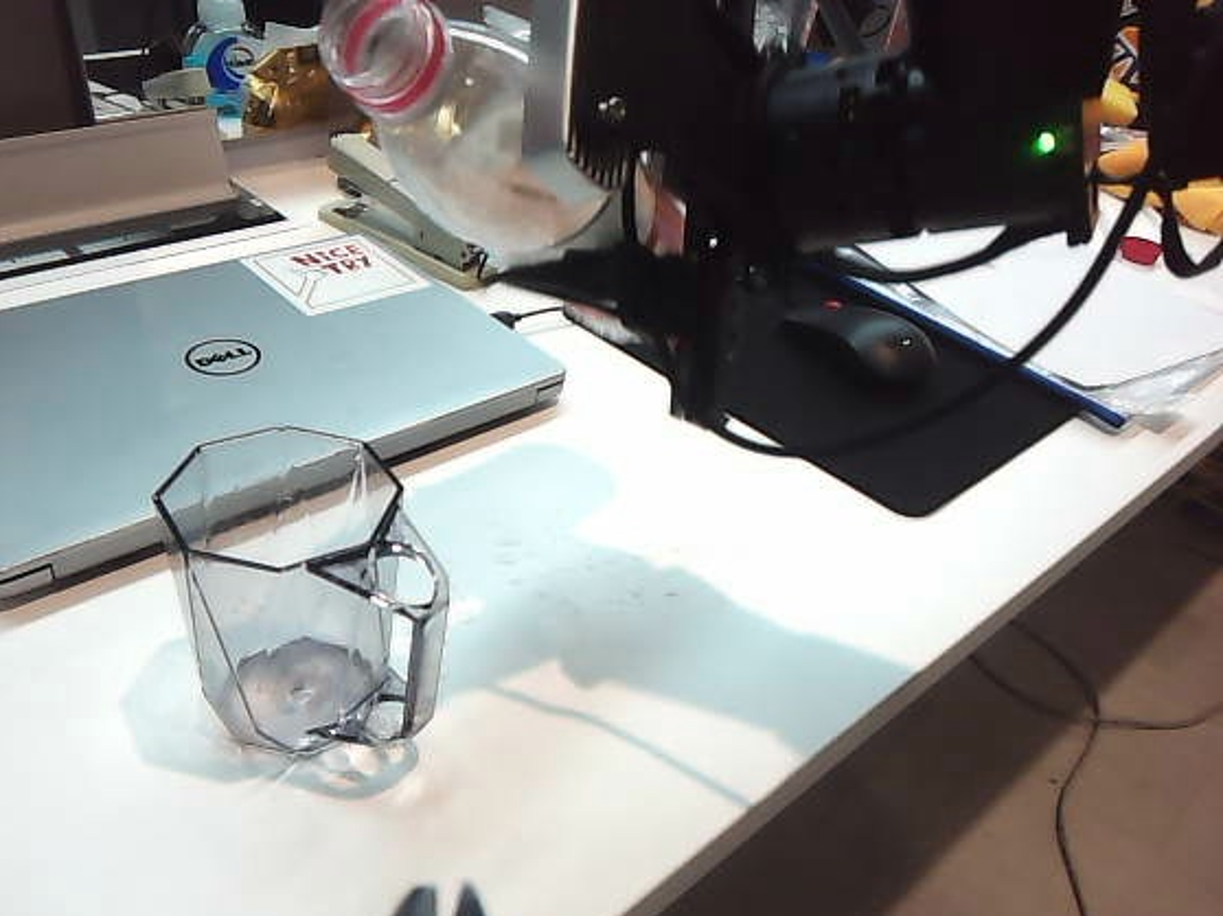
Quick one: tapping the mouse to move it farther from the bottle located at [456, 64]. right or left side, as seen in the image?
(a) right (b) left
(b)
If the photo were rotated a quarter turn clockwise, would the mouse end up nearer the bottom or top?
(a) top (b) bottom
(b)
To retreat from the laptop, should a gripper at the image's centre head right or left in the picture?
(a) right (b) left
(a)
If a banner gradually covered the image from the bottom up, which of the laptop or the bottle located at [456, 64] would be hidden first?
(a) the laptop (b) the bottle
(a)
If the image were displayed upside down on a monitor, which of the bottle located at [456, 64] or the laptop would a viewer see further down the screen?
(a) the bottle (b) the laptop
(a)
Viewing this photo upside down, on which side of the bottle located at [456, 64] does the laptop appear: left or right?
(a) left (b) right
(b)
